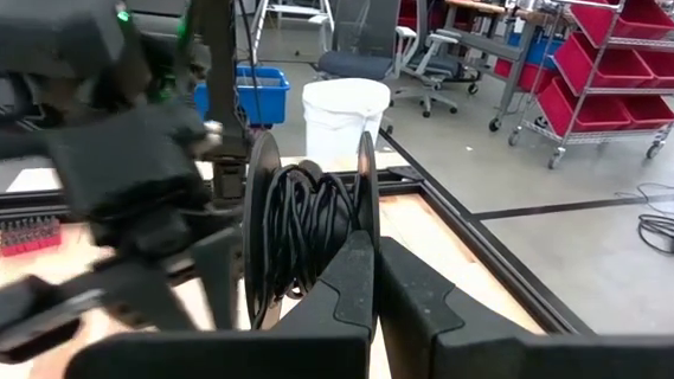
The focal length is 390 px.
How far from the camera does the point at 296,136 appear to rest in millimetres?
2619

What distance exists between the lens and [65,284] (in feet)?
0.598

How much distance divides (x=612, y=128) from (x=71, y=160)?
3.441 m

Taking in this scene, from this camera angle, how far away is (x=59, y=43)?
16.1 cm

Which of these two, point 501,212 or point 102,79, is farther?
point 501,212

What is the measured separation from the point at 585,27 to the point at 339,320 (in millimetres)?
3154

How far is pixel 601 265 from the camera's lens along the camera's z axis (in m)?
1.885

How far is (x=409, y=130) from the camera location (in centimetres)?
315.9

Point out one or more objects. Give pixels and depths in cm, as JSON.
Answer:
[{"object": "small spool", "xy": [307, 225], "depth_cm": 12.1}]

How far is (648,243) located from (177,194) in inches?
103.66

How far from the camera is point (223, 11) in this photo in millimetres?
471

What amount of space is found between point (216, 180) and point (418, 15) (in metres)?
3.236

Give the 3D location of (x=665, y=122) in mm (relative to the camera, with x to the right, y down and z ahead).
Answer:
(2579, -526, 2963)

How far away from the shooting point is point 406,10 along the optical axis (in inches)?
140.86

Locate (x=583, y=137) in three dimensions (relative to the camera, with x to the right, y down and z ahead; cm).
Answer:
(180.3, -37.7, 276.9)

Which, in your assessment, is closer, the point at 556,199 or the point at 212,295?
the point at 212,295

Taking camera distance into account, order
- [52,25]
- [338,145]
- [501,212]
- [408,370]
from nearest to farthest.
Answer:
[408,370] < [52,25] < [338,145] < [501,212]

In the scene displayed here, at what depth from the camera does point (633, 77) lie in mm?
2609
